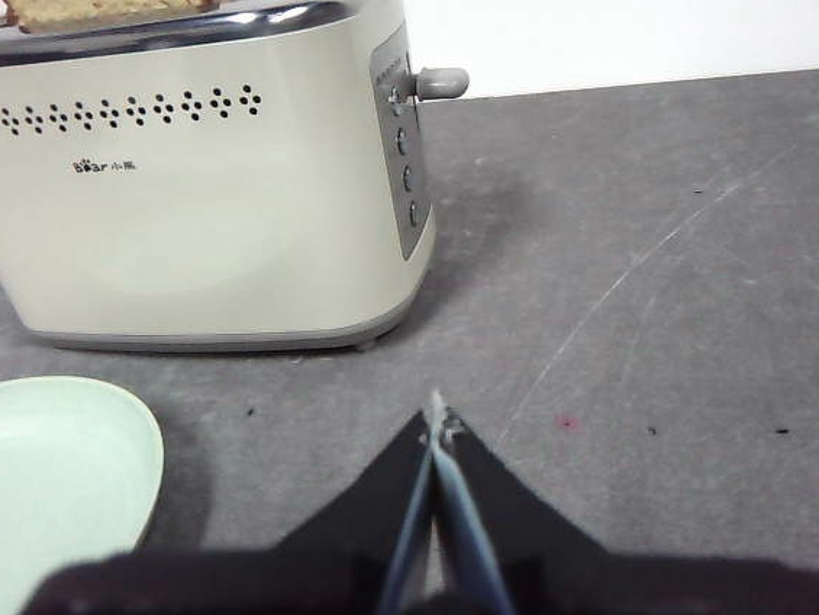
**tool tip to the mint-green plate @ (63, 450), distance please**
I'd put it at 26.3 centimetres.

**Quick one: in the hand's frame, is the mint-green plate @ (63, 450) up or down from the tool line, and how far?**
Move 11.1 centimetres down.

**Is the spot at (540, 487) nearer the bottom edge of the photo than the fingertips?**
Yes.

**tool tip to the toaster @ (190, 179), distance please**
I'd put it at 22.0 centimetres.

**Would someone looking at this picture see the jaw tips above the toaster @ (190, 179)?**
No.

